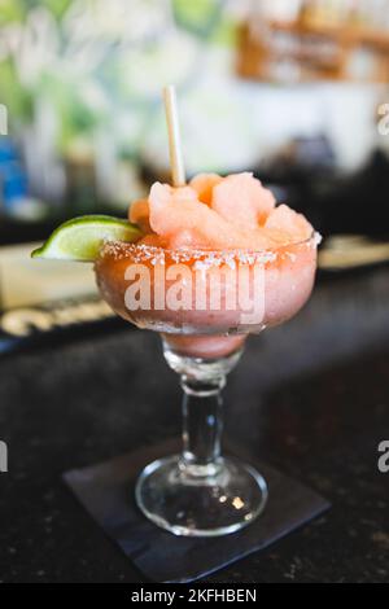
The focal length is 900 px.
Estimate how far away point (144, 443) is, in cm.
57.0
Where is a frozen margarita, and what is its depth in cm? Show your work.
Position in the image: (210, 263)
Endpoints: (99, 281), (314, 245)
Size in the image = √((314 - 99)² + (281 - 245)²) = 218 px
True size ≈ 11.2 cm
Depth = focal length · true size / size in the image = 900 · 11.2 / 218 = 46.2 cm
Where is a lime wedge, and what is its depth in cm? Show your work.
Position in the image: (86, 237)
Endpoints: (31, 253), (134, 224)
Size in the image = √((134 - 31)² + (253 - 224)²) = 107 px
True size ≈ 5.6 cm
Depth = focal length · true size / size in the image = 900 · 5.6 / 107 = 47.1 cm
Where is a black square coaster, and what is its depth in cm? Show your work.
Position in the image: (180, 550)
Endpoints: (79, 500), (323, 511)
Size in the image = √((323 - 79)² + (511 - 500)²) = 244 px
True size ≈ 13.2 cm
Depth = focal length · true size / size in the image = 900 · 13.2 / 244 = 48.7 cm
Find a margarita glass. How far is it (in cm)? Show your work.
Position in the image: (204, 360)
Endpoints: (199, 534), (209, 249)
Size in the image = √((209 - 199)² + (534 - 249)²) = 285 px
True size ≈ 15.2 cm
Depth = focal length · true size / size in the image = 900 · 15.2 / 285 = 48.0 cm
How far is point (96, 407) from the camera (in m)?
0.603
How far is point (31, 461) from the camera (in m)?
0.537
